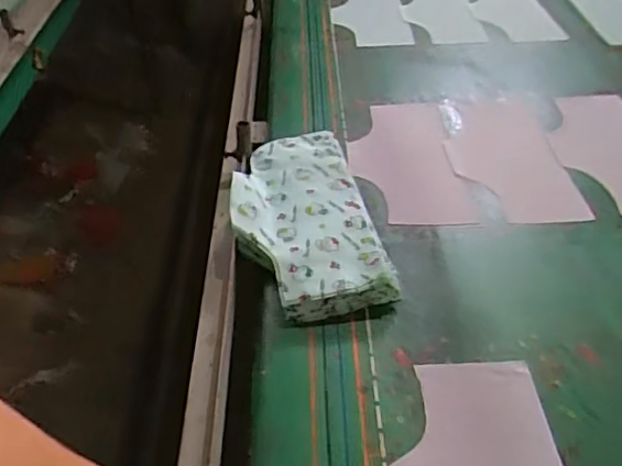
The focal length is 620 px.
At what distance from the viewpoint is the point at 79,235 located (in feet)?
7.124

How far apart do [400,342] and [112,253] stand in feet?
5.565

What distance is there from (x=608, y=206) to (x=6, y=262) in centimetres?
189.3

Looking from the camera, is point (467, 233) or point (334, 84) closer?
point (467, 233)

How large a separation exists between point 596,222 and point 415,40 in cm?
58.4

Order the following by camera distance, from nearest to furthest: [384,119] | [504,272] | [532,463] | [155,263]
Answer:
[532,463], [504,272], [384,119], [155,263]

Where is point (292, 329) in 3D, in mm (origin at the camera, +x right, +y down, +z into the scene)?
(-20, 104, 670)

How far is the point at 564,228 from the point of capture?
76.5 centimetres

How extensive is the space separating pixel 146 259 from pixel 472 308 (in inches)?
65.45

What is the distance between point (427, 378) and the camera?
2.036 ft

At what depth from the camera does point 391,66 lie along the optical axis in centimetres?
110.0

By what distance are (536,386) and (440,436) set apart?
0.116m

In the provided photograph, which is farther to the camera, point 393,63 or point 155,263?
point 155,263

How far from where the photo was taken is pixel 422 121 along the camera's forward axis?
37.85 inches

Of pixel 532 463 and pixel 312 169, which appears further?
pixel 312 169

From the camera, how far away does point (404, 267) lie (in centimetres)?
74.1

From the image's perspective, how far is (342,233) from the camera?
2.445ft

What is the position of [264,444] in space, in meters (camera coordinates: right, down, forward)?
(-0.044, 0.200, 0.585)

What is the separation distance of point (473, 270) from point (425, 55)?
0.572m

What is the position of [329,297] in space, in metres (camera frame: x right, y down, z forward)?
(0.020, 0.070, 0.675)

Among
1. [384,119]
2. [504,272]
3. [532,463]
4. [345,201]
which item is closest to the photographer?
[532,463]

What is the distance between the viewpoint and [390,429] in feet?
1.899

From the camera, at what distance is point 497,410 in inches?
22.94
